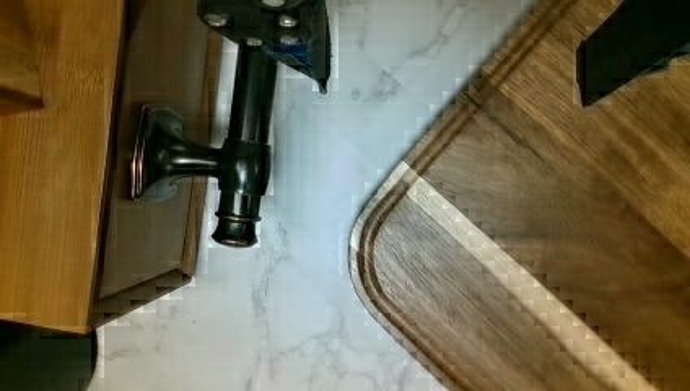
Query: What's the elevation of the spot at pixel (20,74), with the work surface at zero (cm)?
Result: 14 centimeters
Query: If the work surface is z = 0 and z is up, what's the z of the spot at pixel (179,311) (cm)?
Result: 0 centimeters
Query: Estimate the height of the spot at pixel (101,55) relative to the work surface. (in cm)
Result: 13 centimeters
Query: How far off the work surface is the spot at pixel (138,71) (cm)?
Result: 11 centimeters
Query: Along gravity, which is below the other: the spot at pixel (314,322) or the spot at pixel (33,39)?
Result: the spot at pixel (314,322)
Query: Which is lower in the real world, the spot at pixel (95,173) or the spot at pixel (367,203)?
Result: the spot at pixel (367,203)
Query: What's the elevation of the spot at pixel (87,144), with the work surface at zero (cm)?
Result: 13 centimeters
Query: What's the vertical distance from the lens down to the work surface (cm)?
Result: 34 centimeters
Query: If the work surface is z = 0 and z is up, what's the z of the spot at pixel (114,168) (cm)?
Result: 12 centimeters
